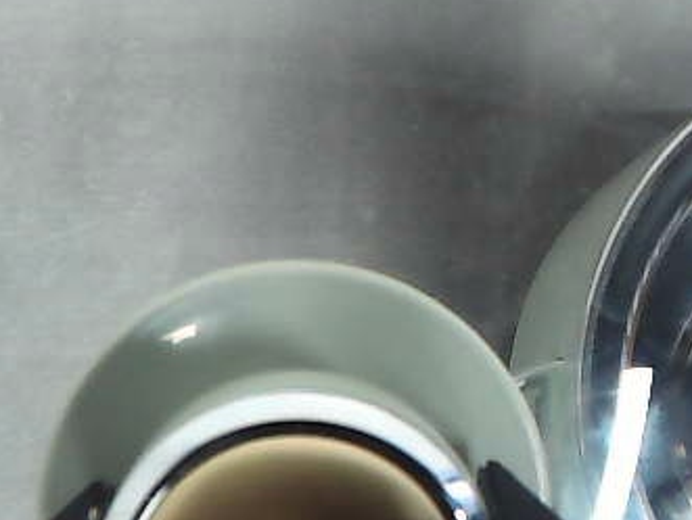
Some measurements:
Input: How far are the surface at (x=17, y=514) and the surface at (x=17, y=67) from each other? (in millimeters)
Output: ~217 mm.
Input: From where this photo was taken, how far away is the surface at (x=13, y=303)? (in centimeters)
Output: ~44.7 cm.
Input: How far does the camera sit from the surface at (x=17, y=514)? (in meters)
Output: ~0.426 m.
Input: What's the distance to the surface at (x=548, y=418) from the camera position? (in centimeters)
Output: ~29.9 cm.
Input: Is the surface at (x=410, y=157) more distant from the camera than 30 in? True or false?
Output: False.
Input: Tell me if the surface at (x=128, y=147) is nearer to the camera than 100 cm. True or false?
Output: True.
